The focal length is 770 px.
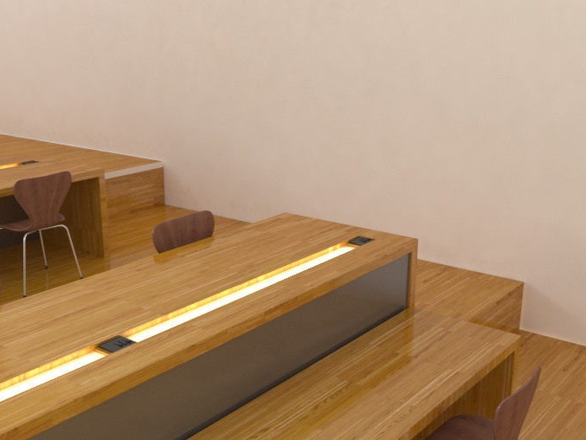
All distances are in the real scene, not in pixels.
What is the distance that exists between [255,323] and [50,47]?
17.4 feet

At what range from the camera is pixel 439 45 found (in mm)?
4757

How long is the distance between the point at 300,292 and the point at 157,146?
395 cm

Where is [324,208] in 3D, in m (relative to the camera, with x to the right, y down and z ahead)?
(0.22, -0.08, 5.55)

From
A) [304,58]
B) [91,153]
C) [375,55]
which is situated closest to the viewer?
[375,55]

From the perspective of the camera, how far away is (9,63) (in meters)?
7.52

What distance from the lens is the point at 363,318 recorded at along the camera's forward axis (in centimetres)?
323

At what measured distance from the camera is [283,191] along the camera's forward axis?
18.8ft

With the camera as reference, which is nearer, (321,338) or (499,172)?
(321,338)

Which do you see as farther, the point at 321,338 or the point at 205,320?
the point at 321,338

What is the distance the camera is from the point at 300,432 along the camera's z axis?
2463 mm

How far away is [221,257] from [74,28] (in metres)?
4.37

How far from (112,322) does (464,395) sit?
1668mm

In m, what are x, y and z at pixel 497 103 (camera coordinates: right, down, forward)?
(1.21, -0.69, 4.61)

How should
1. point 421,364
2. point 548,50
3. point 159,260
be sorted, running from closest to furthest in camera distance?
point 421,364 < point 159,260 < point 548,50

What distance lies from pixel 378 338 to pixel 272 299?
649mm

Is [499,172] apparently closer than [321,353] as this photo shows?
No

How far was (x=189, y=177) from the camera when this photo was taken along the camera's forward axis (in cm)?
631

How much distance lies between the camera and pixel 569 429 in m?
3.66

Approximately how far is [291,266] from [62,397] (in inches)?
51.1

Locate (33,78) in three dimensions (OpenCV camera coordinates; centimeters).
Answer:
(-250, -136, 733)

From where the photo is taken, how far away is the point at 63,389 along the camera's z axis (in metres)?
2.07

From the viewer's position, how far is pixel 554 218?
4543 mm
